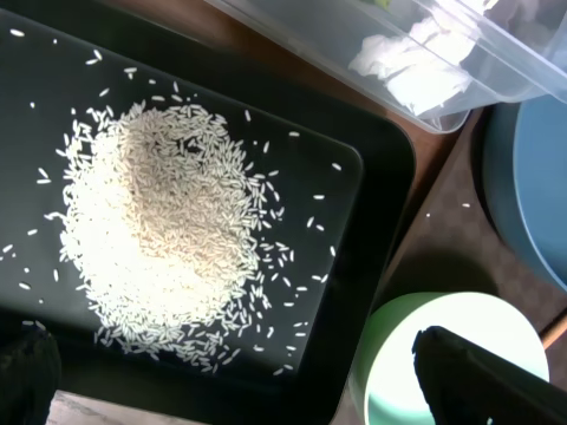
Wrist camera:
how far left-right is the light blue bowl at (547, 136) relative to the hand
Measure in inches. 8.9 to the right
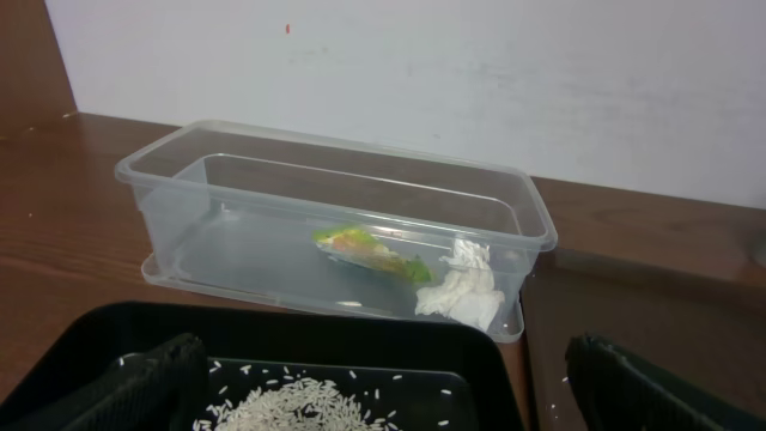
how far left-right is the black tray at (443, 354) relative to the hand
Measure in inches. 1.6 to the right
